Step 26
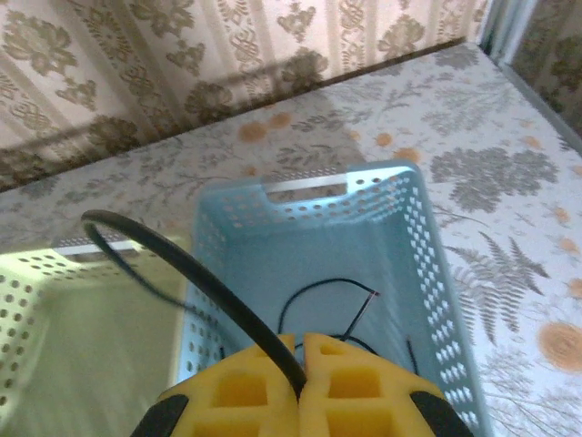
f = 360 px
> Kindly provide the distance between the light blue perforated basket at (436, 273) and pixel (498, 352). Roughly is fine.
10 cm.
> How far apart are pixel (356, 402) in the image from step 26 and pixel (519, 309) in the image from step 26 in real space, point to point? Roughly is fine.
33 cm.
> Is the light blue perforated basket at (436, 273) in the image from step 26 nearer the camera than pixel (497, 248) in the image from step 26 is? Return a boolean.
True
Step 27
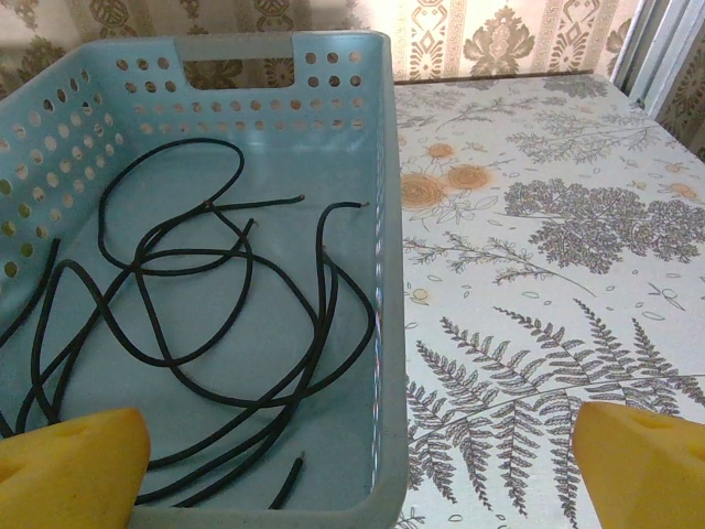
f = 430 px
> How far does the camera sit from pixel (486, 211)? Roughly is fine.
28 cm.
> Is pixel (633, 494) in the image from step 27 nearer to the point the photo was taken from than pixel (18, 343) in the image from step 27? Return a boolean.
True
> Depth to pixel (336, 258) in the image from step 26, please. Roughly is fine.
37 cm.
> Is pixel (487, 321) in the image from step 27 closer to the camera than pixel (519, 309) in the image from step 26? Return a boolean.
True
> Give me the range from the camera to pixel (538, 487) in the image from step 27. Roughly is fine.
16 cm.
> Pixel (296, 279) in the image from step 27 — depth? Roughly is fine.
24 cm.
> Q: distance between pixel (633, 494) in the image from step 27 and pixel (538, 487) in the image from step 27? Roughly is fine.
10 cm.
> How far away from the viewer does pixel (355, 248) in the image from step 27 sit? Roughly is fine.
25 cm.
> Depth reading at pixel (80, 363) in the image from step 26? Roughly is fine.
36 cm.
